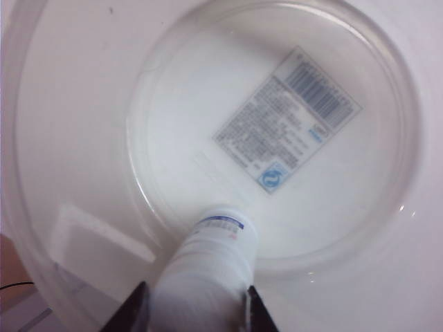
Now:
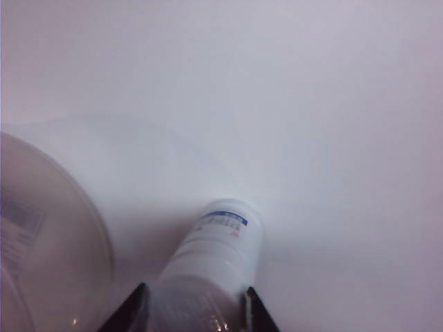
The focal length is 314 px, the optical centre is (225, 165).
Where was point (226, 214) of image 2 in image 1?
moved
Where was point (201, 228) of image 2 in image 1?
moved
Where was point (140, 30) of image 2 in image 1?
out of view
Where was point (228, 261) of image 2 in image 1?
moved
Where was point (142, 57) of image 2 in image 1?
out of view
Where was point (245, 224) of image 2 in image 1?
moved
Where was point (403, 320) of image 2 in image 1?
out of view
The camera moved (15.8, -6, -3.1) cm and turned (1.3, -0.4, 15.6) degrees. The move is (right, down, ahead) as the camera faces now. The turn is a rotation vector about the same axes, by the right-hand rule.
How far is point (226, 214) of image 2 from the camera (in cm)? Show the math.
Same point in image 1: it moved, so can't triangulate
Depth ≈ 14.6 cm
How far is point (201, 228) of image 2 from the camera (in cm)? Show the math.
Same point in image 1: it moved, so can't triangulate
Depth ≈ 13.3 cm
